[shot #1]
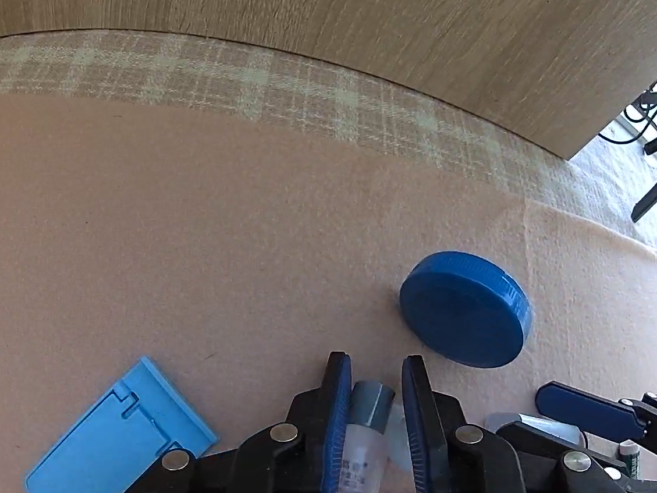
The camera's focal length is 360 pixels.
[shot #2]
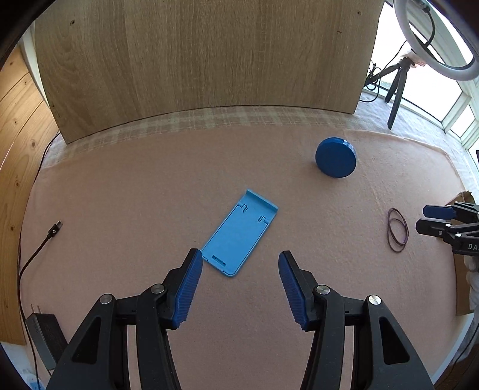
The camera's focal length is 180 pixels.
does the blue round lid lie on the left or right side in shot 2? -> right
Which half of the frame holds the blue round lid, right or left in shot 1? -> right
